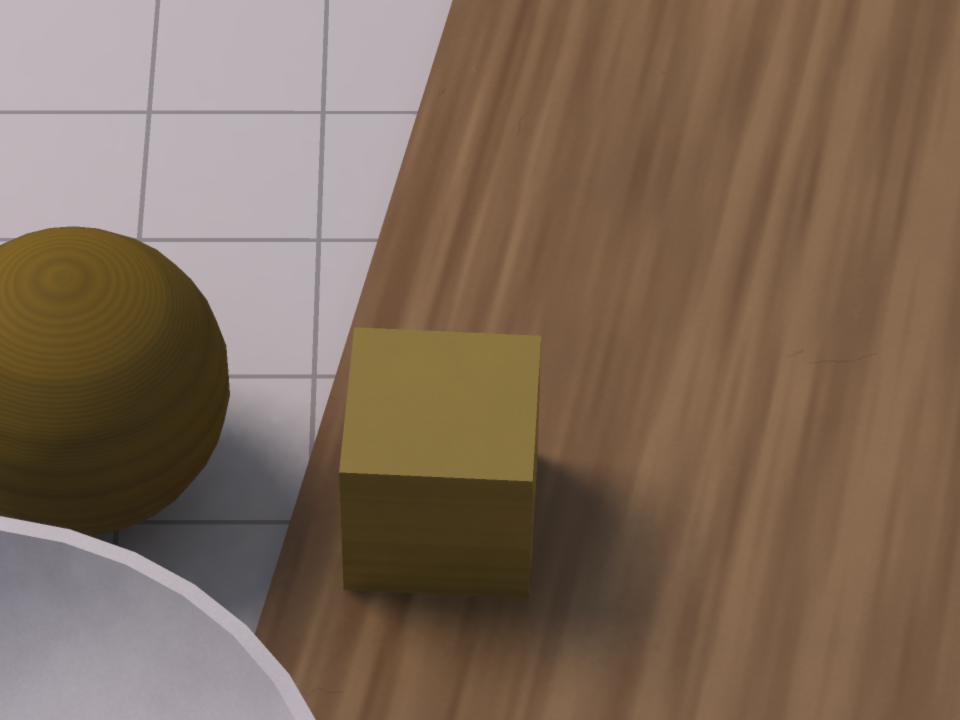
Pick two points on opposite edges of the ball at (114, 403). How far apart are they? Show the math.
Physical size ≈ 5.4 cm
Edge pixels: (114, 530), (115, 233)
Size in pixels = √((115 - 114)² + (530 - 233)²) = 297 px
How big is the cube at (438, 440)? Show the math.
Physical size ≈ 4.8 cm
Edge pixels: (432, 593), (444, 331)
Size in pixels = √((444 - 432)² + (593 - 331)²) = 262 px
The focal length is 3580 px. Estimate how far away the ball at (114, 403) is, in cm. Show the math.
Depth = focal length × physical size / size in pixels = 3580 × 5.4 / 297 = 65.1 cm
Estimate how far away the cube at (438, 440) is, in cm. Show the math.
Depth = focal length × physical size / size in pixels = 3580 × 4.8 / 262 = 65.6 cm
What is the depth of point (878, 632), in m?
0.65
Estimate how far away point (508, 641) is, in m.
0.65
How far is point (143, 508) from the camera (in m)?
0.64
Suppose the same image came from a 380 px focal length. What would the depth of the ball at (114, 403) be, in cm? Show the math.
Depth = focal length × physical size / size in pixels = 380 × 5.4 / 297 = 6.9 cm
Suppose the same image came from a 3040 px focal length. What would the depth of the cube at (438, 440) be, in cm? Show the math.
Depth = focal length × physical size / size in pixels = 3040 × 4.8 / 262 = 55.7 cm
